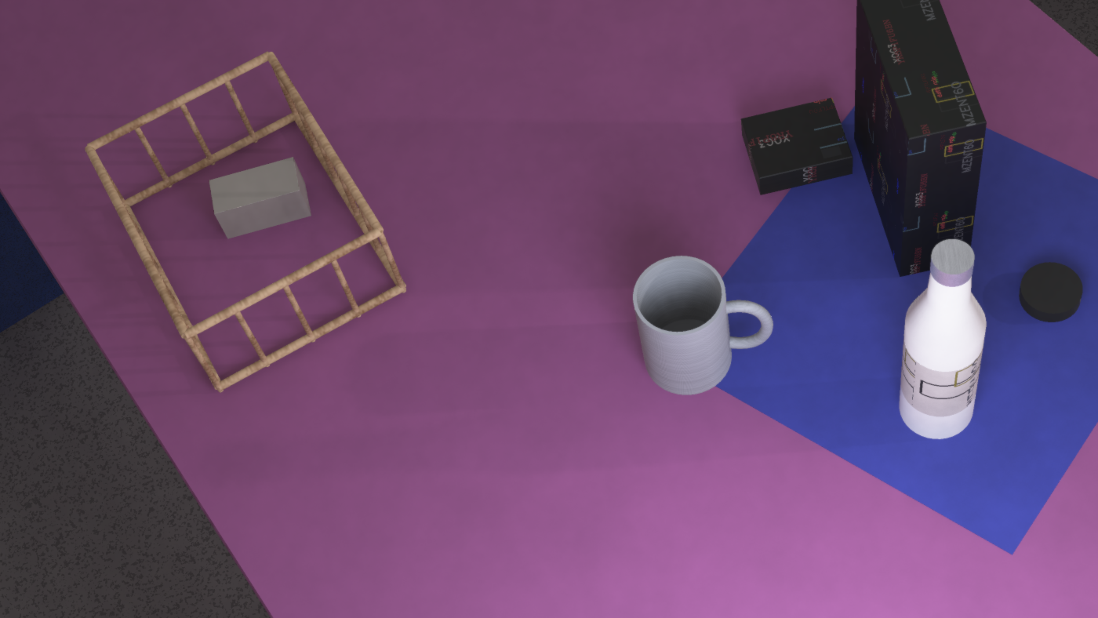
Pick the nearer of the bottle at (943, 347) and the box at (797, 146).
the bottle
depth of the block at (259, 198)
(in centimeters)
158cm
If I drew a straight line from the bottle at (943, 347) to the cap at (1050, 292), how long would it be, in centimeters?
21cm
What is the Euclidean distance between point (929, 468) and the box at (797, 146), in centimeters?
32cm
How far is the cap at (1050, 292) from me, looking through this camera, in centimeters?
144cm
